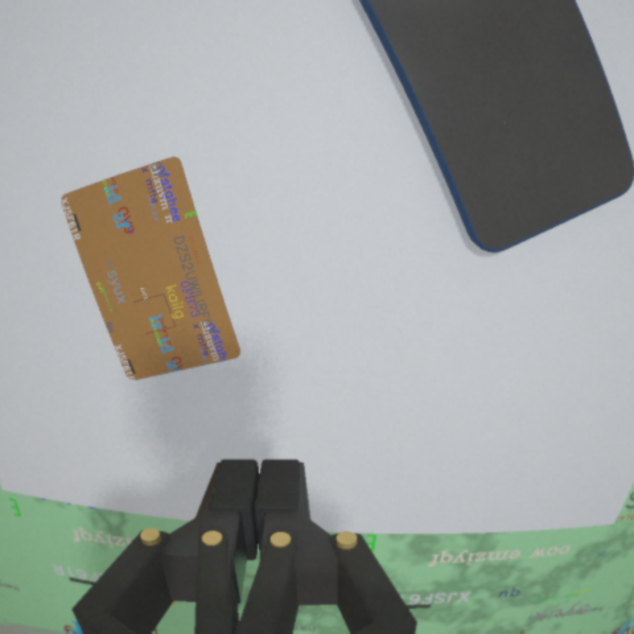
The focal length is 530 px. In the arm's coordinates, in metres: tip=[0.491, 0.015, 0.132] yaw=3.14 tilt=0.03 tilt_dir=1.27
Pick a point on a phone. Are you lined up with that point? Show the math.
Phone: pixel (509, 110)
Where the gripper would land: (278, 368)
Offset right in the picture ≈ 0.088 m
Offset up in the picture ≈ 0.105 m
Picture right, in the arm's axes = (cos(yaw), sin(yaw)) = (cos(3.14), sin(3.14)) = (-1.000, 0.002)
Picture up, in the arm's axes = (-sin(yaw), cos(yaw)) = (-0.002, -1.000)
Move = offset right × picture right + offset up × picture up = 0.088 × (-1.000, 0.002) + 0.105 × (-0.002, -1.000) = (-0.088, -0.105) m
New position = tip + move = (0.491, 0.015) + (-0.088, -0.105) = (0.403, -0.090) m
Length of the move = √((-0.088)² + (-0.105)²) = 0.137 m
Lined up (within 0.02 m)? 0.137 ≥ 0.02, so no
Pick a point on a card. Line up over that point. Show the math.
Card: pixel (151, 270)
Where the gripper would land: (278, 368)
Offset right in the picture ≈ -0.049 m
Offset up in the picture ≈ 0.045 m
Picture right, in the arm's axes = (cos(yaw), sin(yaw)) = (cos(3.14), sin(3.14)) = (-1.000, 0.002)
Picture up, in the arm's axes = (-sin(yaw), cos(yaw)) = (-0.002, -1.000)
Move = offset right × picture right + offset up × picture up = -0.049 × (-1.000, 0.002) + 0.045 × (-0.002, -1.000) = (0.049, -0.045) m
New position = tip + move = (0.491, 0.015) + (0.049, -0.045) = (0.540, -0.030) m
Length of the move = √(0.049² + (-0.045)²) = 0.067 m
Lined up before moving (within 0.02 m)? 0.067 ≥ 0.02, so no
